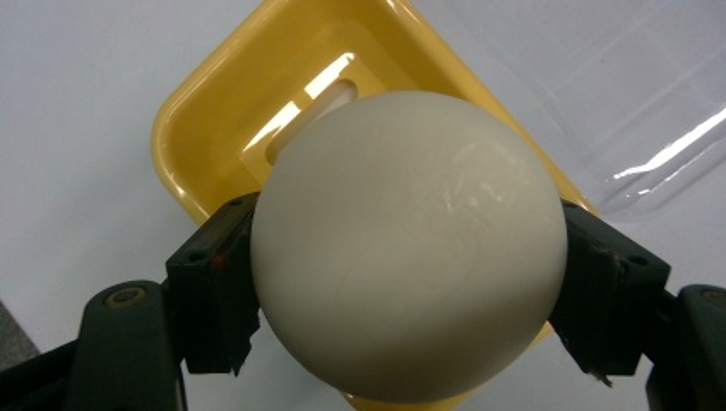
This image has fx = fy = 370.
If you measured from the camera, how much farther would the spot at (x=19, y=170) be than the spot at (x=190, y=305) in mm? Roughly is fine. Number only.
95
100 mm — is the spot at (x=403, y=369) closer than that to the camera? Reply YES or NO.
YES
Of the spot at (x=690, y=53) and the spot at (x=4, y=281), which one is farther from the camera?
spot at (x=4, y=281)
